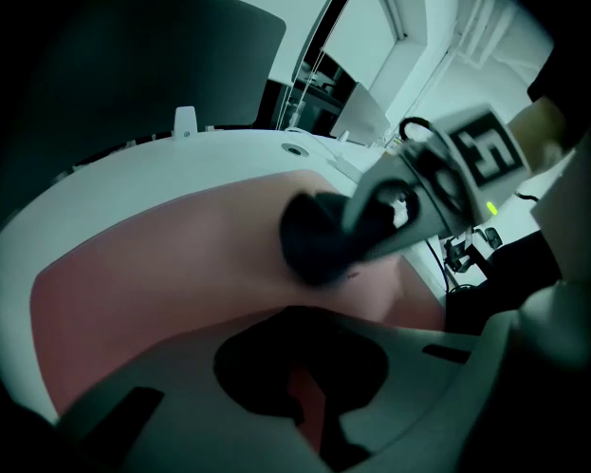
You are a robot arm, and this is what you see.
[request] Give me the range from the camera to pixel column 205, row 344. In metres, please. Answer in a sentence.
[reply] The camera sees pixel column 205, row 344 at a depth of 0.09 metres.
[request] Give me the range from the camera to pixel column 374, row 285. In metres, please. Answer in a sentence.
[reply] The camera sees pixel column 374, row 285 at a depth of 0.15 metres.
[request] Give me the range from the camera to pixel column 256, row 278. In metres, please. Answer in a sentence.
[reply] The camera sees pixel column 256, row 278 at a depth of 0.11 metres.
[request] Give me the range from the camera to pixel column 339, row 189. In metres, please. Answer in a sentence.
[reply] The camera sees pixel column 339, row 189 at a depth of 0.26 metres.
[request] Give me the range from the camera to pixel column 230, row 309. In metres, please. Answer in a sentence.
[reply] The camera sees pixel column 230, row 309 at a depth of 0.09 metres.
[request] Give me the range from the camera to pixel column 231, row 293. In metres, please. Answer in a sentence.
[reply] The camera sees pixel column 231, row 293 at a depth of 0.10 metres.
